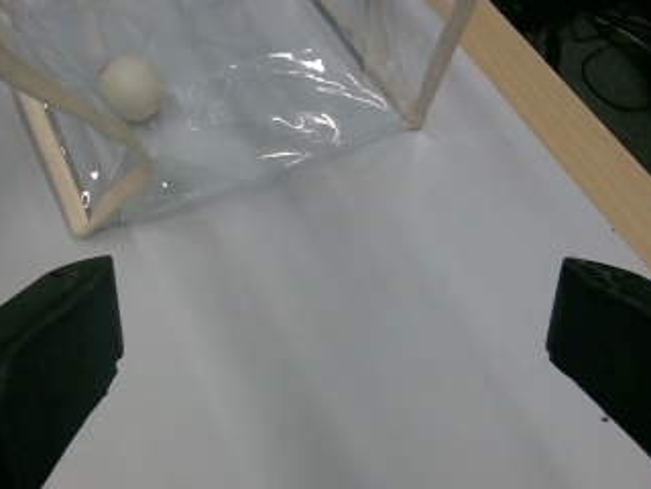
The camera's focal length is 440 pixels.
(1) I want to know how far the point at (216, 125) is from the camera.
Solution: 30.0 cm
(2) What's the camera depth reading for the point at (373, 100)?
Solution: 33.7 cm
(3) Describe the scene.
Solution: A clear plastic container or bag with beige edging lies on a white surface, with a pale round object at its upper left. Two dark gripper fingers come in from the left and right edges. A wood-coloured edge runs along the upper right, with dark cables beyond it.
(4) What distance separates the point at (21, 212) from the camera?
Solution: 24.7 cm
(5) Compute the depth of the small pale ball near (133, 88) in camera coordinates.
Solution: 28.1 cm
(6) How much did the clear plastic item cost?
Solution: The photo can't show what it cost.
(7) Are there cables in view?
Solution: Yes, at the upper right.
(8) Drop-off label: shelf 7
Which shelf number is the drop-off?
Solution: The drop-off is shelf 7.
